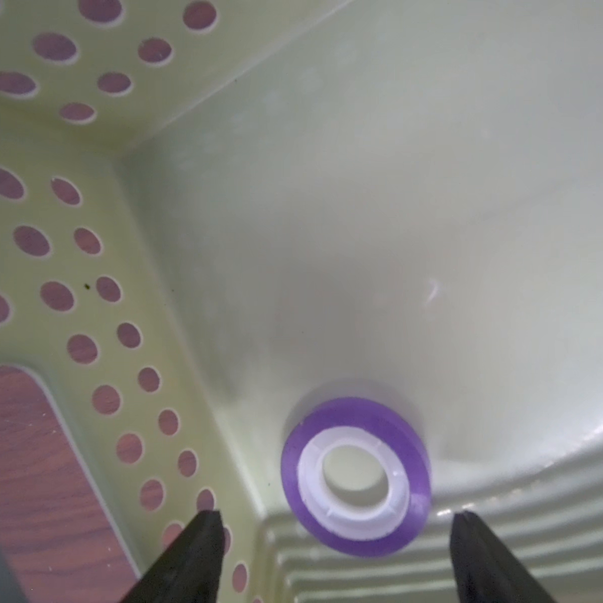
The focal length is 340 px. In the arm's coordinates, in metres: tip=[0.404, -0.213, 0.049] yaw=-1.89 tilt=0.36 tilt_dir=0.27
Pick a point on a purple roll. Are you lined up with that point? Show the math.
Purple roll: at (357, 475)
Spot straight below the gripper: (354, 460)
Gap right in the picture: about 0.001 m
Gap up in the picture: about -0.006 m
Picture right, in the arm's axes = (cos(yaw), sin(yaw)) = (cos(-1.89), sin(-1.89)) = (-0.314, -0.949)
Picture up, in the arm's axes = (-sin(yaw), cos(yaw)) = (0.949, -0.314)
Move = gap right * picture right + gap up * picture up = 0.001 * (-0.314, -0.949) + (-0.006) * (0.949, -0.314) = (-0.006, 0.001) m
Goal = tip + move = (0.404, -0.213) + (-0.006, 0.001) = (0.398, -0.212) m
Distance to move = sqrt((-0.006)^2 + 0.001^2) = 0.006 m
Lined up (within 0.02 m)? 0.006 < 0.02, so yes
